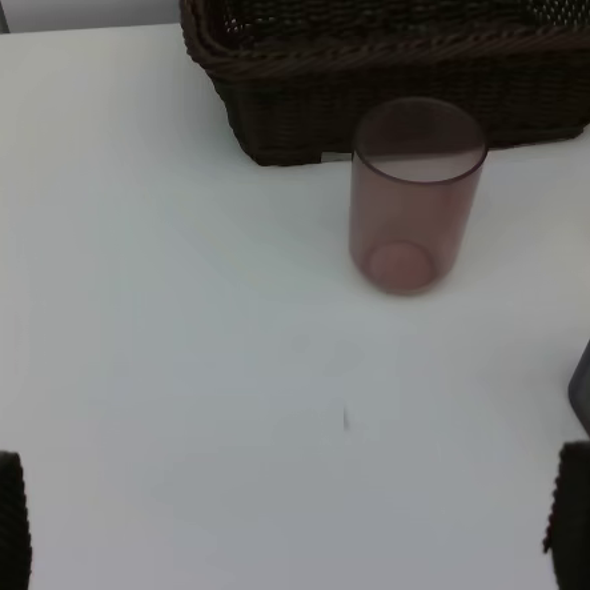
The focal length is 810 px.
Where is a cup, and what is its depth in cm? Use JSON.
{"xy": [420, 149], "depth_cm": 43.1}
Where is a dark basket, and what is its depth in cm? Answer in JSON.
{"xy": [306, 37], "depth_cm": 65.7}
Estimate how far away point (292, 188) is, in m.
0.545
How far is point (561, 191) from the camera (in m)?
0.535
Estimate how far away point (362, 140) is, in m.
0.428
